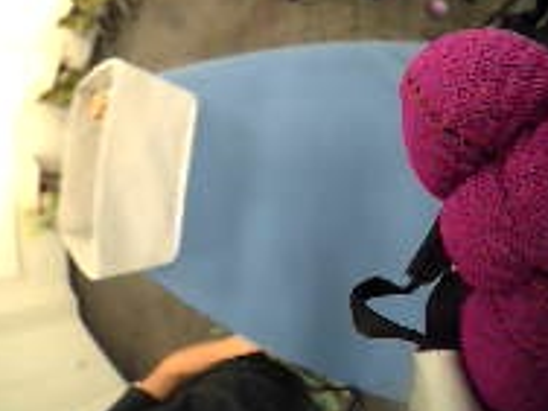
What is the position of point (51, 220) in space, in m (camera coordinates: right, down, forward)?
(-2.257, 0.298, 1.636)

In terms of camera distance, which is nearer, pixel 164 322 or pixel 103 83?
pixel 103 83

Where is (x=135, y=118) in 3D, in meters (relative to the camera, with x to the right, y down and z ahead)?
(-0.194, -0.122, 0.263)

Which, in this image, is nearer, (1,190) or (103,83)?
(103,83)

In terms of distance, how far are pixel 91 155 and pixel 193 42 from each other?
143.5 centimetres

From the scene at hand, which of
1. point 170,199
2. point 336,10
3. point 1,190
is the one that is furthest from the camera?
point 1,190

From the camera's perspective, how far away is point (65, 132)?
188.8cm

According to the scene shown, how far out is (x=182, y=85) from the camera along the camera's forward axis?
14.70 inches

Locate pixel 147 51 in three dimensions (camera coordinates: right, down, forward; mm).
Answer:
(-1099, -1409, 1513)

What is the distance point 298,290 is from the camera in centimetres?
31.4

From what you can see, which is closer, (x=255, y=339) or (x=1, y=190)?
(x=255, y=339)

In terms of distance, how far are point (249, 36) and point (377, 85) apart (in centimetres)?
127.3

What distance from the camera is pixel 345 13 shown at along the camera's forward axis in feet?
3.03

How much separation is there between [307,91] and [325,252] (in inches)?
8.29

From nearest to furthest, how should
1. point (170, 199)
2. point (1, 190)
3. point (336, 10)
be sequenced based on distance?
point (170, 199) → point (336, 10) → point (1, 190)

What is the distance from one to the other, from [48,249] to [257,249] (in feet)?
10.40

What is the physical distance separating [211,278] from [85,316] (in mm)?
3136

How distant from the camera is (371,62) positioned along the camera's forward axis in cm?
25.4

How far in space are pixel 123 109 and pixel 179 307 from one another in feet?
5.12

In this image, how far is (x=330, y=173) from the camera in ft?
0.94

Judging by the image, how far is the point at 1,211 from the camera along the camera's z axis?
1.33 meters

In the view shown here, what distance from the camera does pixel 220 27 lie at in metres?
1.21

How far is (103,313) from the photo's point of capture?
192.3cm
